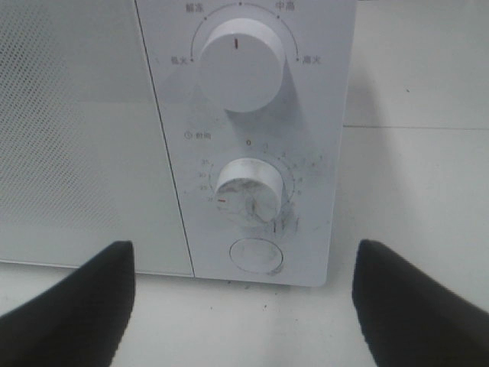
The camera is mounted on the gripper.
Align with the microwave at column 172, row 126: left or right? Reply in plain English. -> In the photo, the microwave at column 172, row 126 is found to the left of the gripper.
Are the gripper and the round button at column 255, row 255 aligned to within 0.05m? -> No
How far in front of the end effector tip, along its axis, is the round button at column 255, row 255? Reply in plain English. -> Along the tool axis, the round button at column 255, row 255 sits beyond the tool tip by 0.116m.
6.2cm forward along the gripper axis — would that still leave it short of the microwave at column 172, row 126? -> Yes
